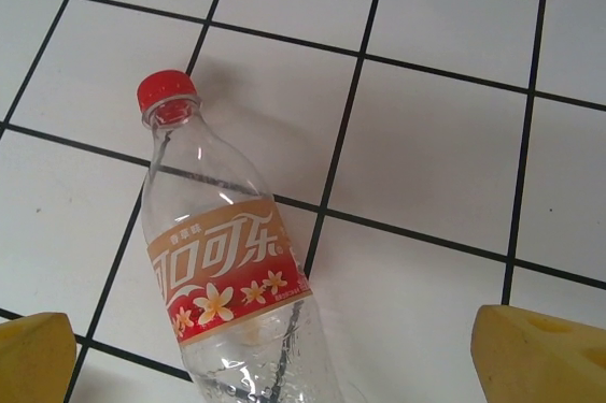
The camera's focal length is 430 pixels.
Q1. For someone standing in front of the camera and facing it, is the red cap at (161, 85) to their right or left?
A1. Right.

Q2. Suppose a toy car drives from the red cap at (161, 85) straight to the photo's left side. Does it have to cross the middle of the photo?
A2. No.

